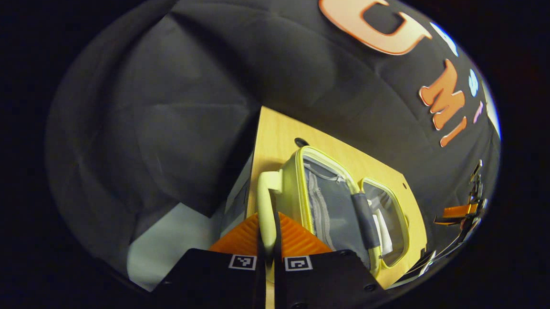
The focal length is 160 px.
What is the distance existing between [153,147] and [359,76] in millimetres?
704

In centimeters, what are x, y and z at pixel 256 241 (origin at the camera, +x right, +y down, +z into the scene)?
(-1.2, 6.6, 8.7)

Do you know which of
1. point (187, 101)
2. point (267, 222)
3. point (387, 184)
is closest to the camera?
point (267, 222)

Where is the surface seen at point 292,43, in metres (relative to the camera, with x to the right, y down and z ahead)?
(0.048, -0.324, 0.290)

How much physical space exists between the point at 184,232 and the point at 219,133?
0.706 m

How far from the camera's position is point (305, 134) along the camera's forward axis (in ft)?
1.731

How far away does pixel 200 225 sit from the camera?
29.62 inches

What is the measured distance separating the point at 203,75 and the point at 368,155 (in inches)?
32.91

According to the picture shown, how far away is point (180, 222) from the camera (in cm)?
69.5

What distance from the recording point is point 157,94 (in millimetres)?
289

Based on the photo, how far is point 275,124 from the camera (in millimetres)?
478

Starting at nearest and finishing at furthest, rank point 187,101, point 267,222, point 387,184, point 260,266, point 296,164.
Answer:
point 260,266
point 267,222
point 296,164
point 187,101
point 387,184

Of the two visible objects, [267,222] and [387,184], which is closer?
[267,222]

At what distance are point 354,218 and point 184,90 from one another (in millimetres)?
550

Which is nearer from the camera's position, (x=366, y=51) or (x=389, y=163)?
(x=366, y=51)

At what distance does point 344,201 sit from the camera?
0.284m

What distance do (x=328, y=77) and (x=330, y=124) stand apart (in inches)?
8.86

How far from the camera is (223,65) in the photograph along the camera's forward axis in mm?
338

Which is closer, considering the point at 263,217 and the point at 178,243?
the point at 263,217

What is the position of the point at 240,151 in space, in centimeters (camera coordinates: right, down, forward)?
(-15.0, -1.6, 65.4)

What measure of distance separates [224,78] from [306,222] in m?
0.445

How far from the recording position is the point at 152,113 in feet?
1.039

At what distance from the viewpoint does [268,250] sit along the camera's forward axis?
3.22 inches
